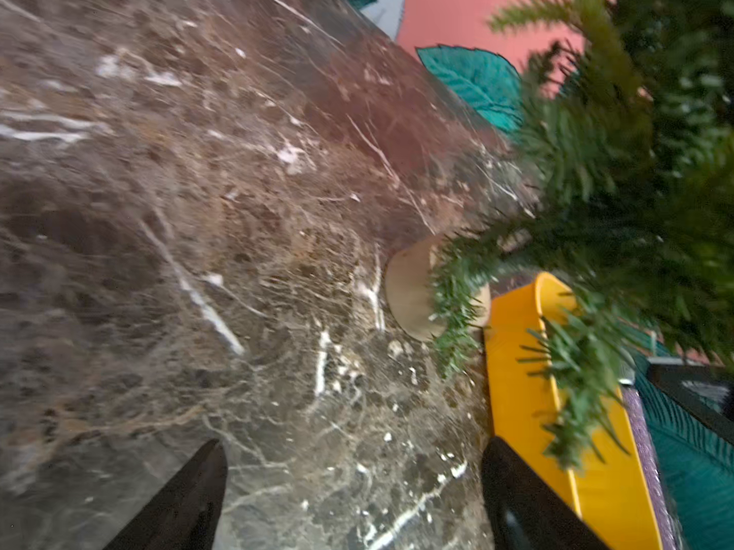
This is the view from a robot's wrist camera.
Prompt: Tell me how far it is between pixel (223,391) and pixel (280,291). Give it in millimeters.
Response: 64mm

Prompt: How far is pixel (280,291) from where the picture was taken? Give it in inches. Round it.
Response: 8in

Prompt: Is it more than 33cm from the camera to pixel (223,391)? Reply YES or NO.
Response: NO

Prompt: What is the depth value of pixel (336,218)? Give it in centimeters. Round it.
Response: 27cm

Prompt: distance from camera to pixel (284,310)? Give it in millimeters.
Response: 213mm

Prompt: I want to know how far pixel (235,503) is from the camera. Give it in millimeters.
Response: 166mm

